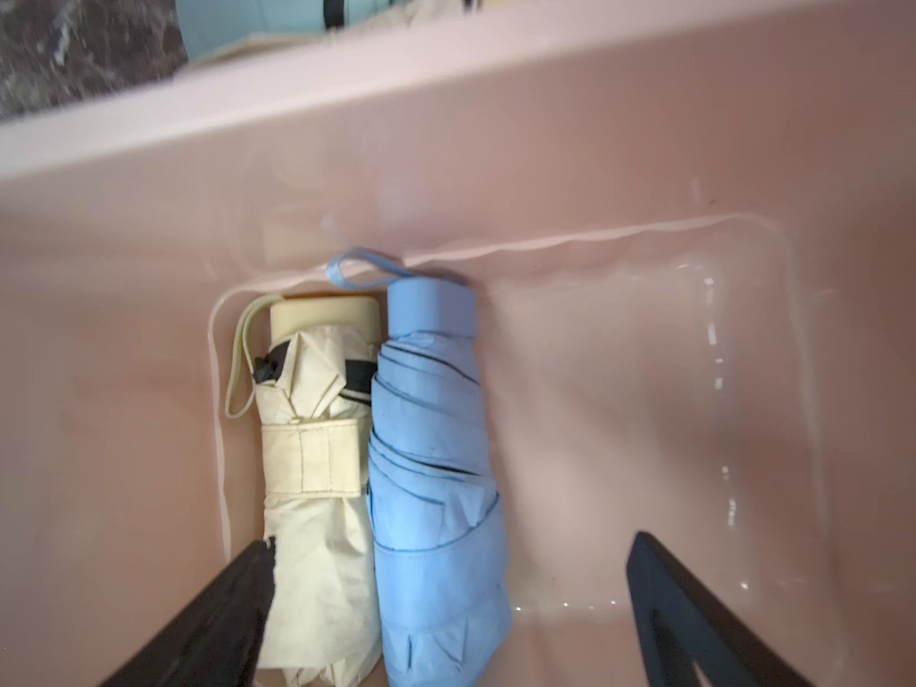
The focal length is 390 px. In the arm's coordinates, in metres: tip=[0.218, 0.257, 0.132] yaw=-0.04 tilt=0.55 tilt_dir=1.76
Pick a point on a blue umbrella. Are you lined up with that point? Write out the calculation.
Blue umbrella: pixel (434, 501)
Going straight down, the gripper lands at: (466, 490)
Offset right in the picture ≈ -0.012 m
Offset up in the picture ≈ -0.003 m
Picture right, in the arm's axes = (cos(yaw), sin(yaw)) = (cos(-0.04), sin(-0.04)) = (0.999, -0.040)
Picture up, in the arm's axes = (-sin(yaw), cos(yaw)) = (0.040, 0.999)
Move = offset right × picture right + offset up × picture up = -0.012 × (0.999, -0.040) + (-0.003) × (0.040, 0.999) = (-0.012, -0.003) m
New position = tip + move = (0.218, 0.257) + (-0.012, -0.003) = (0.206, 0.254) m
Length of the move = √((-0.012)² + (-0.003)²) = 0.012 m
Lined up (within 0.02 m)? 0.012 < 0.02, so yes
